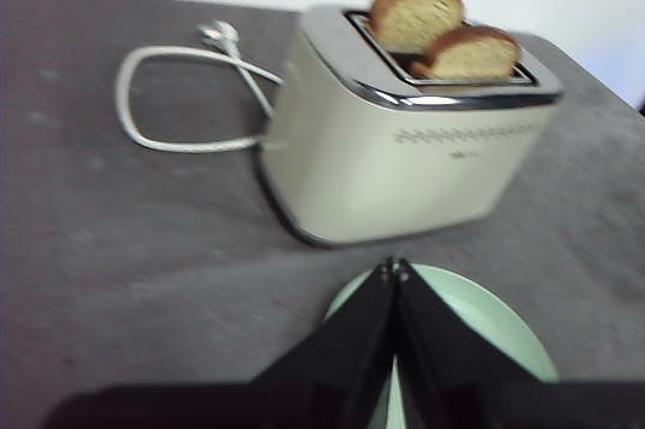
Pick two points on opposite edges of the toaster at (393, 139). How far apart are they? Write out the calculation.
True size ≈ 24.2 cm
Edges: (274, 111), (517, 168)
Size in the image = √((517 - 274)² + (168 - 111)²) = 250 px
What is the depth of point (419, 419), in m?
0.093
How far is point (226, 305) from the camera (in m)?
0.430
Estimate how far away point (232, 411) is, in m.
0.054
